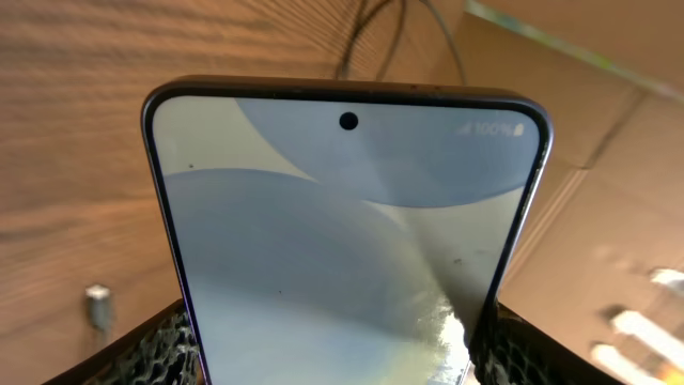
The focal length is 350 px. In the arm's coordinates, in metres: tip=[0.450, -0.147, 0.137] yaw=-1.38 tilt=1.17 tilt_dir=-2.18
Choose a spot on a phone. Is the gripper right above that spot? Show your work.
Phone: at (345, 187)
Going straight down, the gripper lands at: (339, 315)
Error right in the image ≈ 0.020 m
Error up in the image ≈ 0.036 m
Image right, in the arm's axes = (cos(yaw), sin(yaw)) = (cos(-1.38), sin(-1.38)) = (0.190, -0.982)
Image up, in the arm's axes = (-sin(yaw), cos(yaw)) = (0.982, 0.190)
Move = error right × image right + error up × image up = 0.020 × (0.190, -0.982) + 0.036 × (0.982, 0.190) = (0.039, -0.013) m
Target = tip + move = (0.450, -0.147) + (0.039, -0.013) = (0.489, -0.160) m
Length of the move = √(0.039² + (-0.013)²) = 0.041 m
Lined up (within 0.02 m)? 0.041 ≥ 0.02, so no
